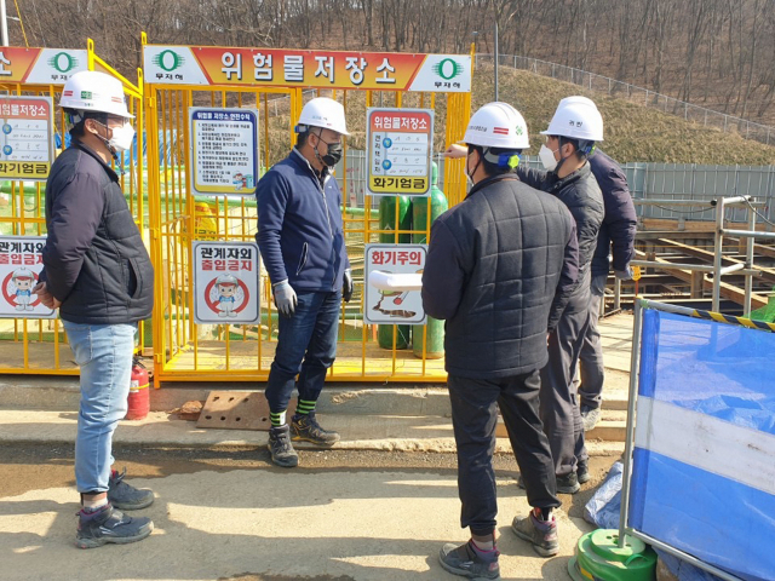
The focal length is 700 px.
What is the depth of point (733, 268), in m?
6.426
